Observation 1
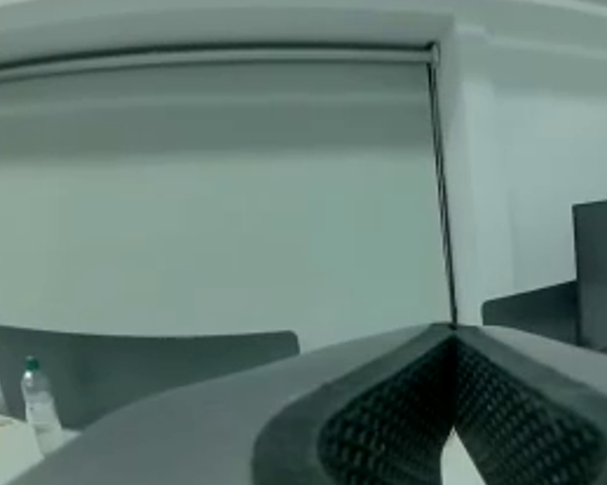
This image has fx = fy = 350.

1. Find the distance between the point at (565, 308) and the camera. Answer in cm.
About 75.4 cm.
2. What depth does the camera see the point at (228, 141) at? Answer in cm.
Its depth is about 107.8 cm.
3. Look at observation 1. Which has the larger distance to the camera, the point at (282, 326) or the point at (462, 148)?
My answer is the point at (282, 326).
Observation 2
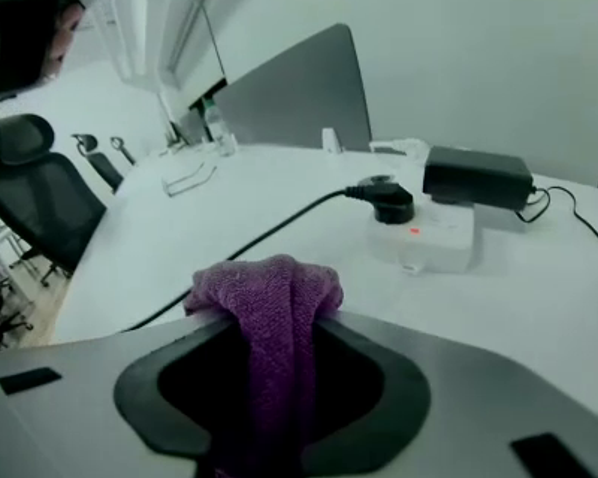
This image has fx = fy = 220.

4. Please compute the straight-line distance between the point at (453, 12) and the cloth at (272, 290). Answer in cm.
approx 64.4 cm
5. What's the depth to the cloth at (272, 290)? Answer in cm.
About 10.1 cm.
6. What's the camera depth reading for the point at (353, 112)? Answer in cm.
Somewhere near 38.5 cm.
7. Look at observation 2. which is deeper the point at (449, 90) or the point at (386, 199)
That would be the point at (449, 90).
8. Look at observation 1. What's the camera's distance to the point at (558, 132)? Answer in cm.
I'd say 81.2 cm.
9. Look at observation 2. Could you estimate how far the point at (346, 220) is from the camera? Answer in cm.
Approximately 26.7 cm.
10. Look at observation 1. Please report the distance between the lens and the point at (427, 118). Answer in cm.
It's 102.4 cm away.
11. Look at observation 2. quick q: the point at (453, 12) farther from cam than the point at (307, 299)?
Yes
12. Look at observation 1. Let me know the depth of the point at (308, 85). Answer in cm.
105.1 cm from the camera.
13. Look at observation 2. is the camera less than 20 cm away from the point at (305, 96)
No
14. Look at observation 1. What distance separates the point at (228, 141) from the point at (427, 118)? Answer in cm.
Around 61.8 cm.
